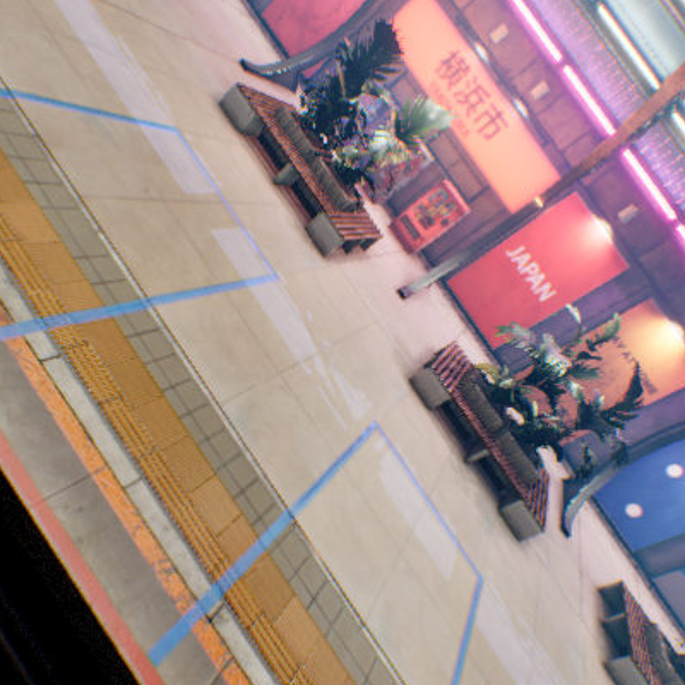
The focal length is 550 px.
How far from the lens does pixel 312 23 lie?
57.2 ft

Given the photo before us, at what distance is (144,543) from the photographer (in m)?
4.61

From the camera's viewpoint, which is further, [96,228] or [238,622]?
[96,228]

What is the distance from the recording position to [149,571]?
4.50 m

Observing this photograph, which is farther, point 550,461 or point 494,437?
point 550,461

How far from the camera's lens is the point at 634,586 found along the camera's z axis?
16.1 m

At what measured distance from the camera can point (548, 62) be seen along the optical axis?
14547 mm

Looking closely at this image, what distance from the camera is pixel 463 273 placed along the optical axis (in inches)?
678

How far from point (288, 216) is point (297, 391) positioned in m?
4.70

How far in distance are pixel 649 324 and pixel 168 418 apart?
14479 mm

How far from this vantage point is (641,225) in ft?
50.5

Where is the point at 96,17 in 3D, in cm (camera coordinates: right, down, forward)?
(-422, -553, 941)

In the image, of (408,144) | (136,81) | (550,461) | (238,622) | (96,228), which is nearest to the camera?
(238,622)

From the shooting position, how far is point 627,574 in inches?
638

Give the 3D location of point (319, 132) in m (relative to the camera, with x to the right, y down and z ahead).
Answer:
(-0.53, -4.49, 11.99)

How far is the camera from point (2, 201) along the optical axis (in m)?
5.50

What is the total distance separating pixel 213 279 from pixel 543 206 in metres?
10.8

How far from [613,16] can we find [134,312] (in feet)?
36.5

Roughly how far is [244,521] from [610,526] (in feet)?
50.6

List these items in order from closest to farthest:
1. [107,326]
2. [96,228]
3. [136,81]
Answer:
[107,326], [96,228], [136,81]

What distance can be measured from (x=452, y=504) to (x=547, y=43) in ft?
39.0

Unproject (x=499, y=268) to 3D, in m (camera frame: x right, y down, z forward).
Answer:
(4.66, -2.20, 16.83)

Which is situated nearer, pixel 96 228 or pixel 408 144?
pixel 96 228
